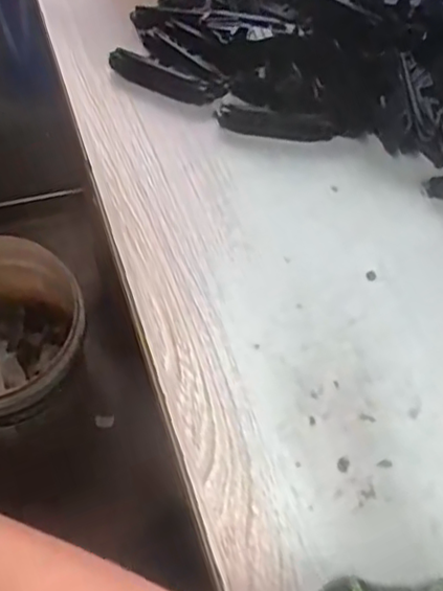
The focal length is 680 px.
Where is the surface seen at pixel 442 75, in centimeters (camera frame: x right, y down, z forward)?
(14.7, -14.7, 44.9)

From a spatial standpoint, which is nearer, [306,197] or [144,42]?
[306,197]

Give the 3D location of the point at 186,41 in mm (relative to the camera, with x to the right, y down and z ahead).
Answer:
(-25, -185, 475)

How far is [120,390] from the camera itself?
1109 mm

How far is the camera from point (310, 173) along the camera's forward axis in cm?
43.9

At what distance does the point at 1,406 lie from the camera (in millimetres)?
900

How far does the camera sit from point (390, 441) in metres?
0.360

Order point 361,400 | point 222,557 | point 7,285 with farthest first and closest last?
1. point 7,285
2. point 361,400
3. point 222,557

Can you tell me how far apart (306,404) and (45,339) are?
0.846m

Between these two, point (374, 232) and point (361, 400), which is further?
point (374, 232)

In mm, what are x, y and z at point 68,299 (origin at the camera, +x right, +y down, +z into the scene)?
(-256, 6, 1120)

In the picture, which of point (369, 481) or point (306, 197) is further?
point (306, 197)

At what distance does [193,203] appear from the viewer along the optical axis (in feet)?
1.406

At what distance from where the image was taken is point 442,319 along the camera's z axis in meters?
0.396

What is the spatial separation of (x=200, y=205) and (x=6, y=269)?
70.1 cm

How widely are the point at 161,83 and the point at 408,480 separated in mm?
298

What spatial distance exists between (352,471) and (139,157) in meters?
0.236

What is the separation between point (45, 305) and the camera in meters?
1.111

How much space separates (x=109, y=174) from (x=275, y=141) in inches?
4.46

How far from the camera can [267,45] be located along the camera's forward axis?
460mm

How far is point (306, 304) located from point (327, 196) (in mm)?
81

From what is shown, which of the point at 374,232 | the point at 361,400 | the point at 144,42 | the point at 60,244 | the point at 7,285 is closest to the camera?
the point at 361,400

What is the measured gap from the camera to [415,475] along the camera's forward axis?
0.353 meters
